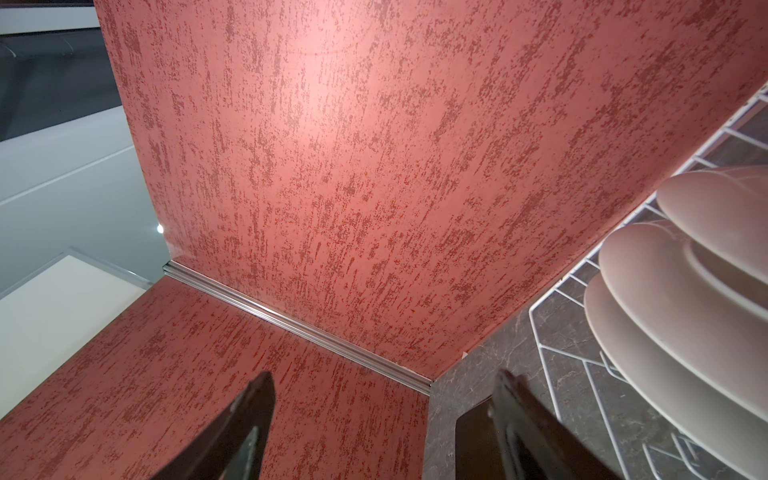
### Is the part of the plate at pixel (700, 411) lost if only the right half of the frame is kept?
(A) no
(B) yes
A

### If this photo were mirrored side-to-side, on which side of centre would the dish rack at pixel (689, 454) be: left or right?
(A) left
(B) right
A

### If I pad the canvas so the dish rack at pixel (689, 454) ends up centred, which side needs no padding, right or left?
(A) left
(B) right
A

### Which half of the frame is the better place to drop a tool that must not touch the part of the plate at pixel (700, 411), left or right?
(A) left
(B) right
A

